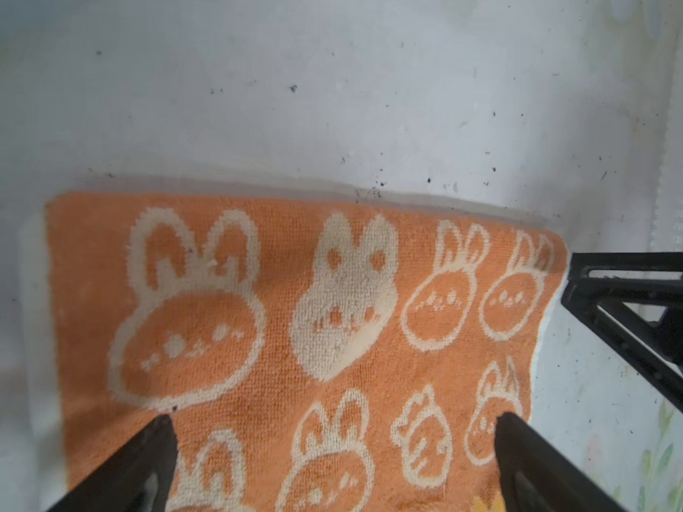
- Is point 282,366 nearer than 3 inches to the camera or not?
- no
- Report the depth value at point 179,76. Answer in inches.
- 4.2 inches
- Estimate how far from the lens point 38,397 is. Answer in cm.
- 9.9 centimetres
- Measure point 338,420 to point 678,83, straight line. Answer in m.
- 0.395 metres
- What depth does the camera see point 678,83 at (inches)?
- 11.4 inches
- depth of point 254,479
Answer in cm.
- 12.9 centimetres
